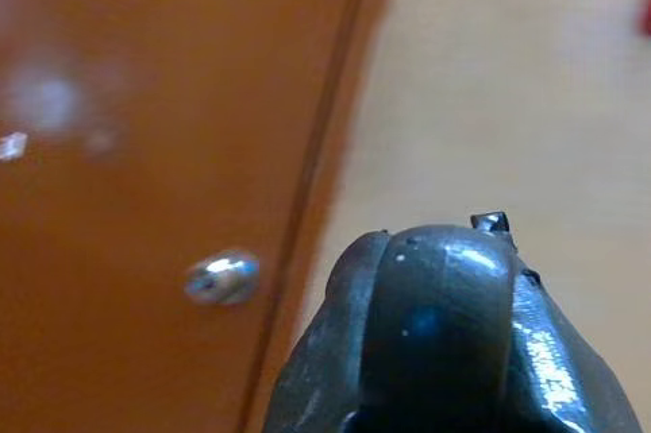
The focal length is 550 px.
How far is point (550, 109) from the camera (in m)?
0.53
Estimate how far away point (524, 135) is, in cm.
53.6
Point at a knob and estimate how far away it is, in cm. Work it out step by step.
Location: (219, 277)
Opposite edges: (222, 254), (222, 304)
Span in the image = 304 - 254 = 50 px
Actual span: about 5.4 cm
Distance from the camera = focal length * actual span / span in the image = 550 * 5.4 / 50 = 59.4 cm
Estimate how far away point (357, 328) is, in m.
0.07
